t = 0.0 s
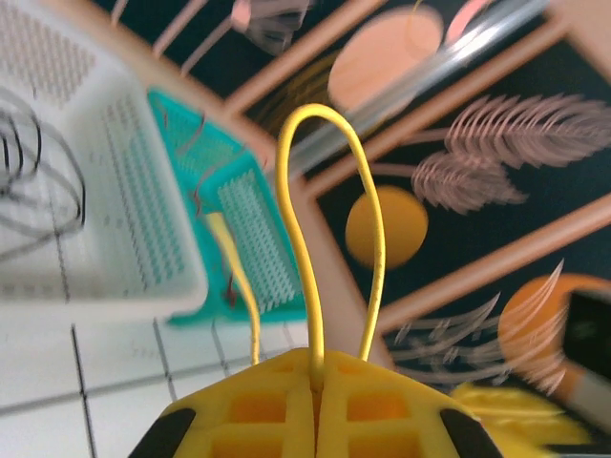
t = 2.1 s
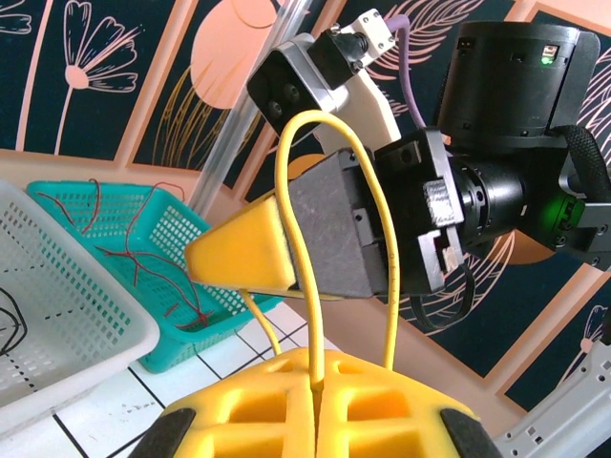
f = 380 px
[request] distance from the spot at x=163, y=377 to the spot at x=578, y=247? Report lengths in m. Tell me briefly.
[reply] Close to 0.476 m.
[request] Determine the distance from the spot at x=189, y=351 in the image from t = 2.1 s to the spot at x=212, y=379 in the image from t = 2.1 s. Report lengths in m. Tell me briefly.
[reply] Best guess: 0.067 m.
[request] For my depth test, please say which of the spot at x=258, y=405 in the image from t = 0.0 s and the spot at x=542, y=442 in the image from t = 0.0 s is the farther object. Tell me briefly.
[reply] The spot at x=542, y=442 in the image from t = 0.0 s is the farther one.
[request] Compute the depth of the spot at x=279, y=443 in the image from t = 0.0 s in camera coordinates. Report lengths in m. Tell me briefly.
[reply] It's roughly 0.057 m from the lens.
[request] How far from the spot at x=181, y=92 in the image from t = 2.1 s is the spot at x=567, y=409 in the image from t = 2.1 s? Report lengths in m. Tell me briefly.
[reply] approx 0.784 m
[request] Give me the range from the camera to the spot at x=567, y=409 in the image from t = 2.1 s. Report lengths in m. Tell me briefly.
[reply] Close to 0.387 m.
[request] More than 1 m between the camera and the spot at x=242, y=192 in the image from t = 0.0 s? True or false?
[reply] false
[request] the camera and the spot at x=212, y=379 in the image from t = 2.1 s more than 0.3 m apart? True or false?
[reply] true
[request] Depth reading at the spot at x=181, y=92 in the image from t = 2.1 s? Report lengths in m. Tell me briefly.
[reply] Maybe 0.751 m.
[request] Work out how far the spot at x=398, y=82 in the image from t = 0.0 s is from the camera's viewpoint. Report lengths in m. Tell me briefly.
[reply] Around 0.837 m.
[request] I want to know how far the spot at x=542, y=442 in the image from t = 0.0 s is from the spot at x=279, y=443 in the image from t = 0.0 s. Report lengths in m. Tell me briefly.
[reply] Best guess: 0.140 m.
